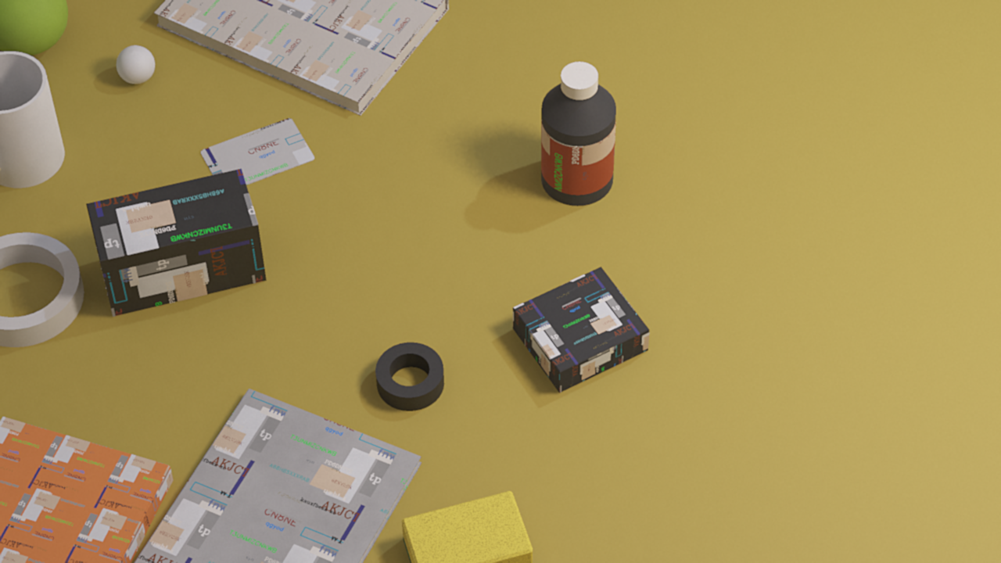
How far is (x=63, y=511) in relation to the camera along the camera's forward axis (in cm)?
178.8

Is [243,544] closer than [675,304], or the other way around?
[243,544]

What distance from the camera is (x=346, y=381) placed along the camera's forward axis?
6.181 feet

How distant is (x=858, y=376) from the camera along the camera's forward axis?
6.174ft

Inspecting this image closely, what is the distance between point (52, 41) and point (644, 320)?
1.951 ft

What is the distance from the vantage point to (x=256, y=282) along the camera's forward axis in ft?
6.38

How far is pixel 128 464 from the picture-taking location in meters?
1.81

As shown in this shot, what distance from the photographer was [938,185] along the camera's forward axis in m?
2.00

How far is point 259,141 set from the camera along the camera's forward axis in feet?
6.70

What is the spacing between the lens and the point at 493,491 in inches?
71.60

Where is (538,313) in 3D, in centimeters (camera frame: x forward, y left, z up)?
(188.6, -3.1, -2.6)

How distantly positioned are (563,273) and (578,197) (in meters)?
0.07

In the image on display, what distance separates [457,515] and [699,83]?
0.51 m

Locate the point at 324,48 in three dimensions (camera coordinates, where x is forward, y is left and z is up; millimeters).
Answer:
(2085, 156, 207)

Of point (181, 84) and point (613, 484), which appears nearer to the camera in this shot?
point (613, 484)

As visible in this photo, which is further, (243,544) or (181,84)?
(181,84)

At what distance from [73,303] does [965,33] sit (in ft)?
2.72
